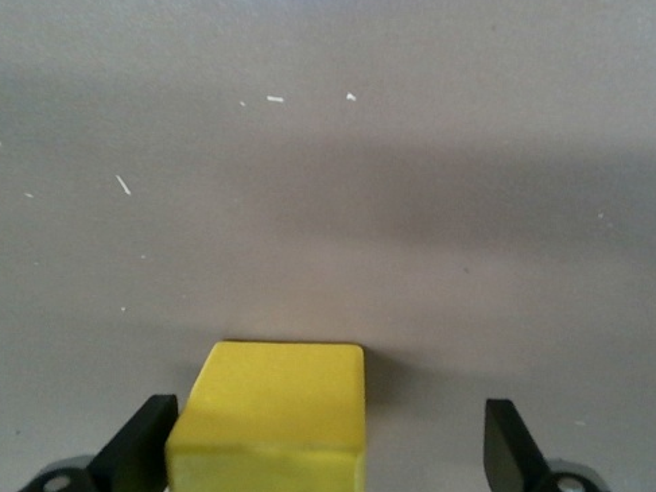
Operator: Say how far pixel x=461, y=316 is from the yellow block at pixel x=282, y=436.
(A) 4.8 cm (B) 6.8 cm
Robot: B
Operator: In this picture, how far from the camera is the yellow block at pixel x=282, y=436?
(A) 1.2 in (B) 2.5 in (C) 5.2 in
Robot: C
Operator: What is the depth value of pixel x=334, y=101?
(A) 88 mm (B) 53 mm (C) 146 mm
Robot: C
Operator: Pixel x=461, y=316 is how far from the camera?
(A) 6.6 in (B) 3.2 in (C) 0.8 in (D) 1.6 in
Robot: A
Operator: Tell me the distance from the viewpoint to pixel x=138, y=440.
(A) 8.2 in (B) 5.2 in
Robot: B
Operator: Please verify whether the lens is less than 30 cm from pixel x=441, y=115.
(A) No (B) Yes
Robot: B
